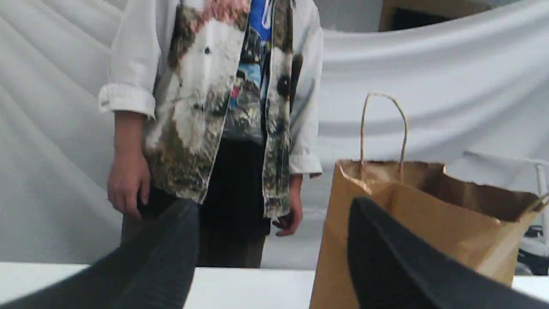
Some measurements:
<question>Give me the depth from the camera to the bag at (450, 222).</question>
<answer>13.4 inches</answer>
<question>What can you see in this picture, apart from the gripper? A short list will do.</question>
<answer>a person, a brown paper bag, a white table, a white sheet</answer>
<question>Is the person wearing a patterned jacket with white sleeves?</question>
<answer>Yes, they are.</answer>
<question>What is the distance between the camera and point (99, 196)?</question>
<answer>42.3 inches</answer>
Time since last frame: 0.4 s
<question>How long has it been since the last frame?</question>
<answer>0.4 s</answer>
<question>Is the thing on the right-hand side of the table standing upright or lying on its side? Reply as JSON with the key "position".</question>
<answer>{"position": "upright"}</answer>
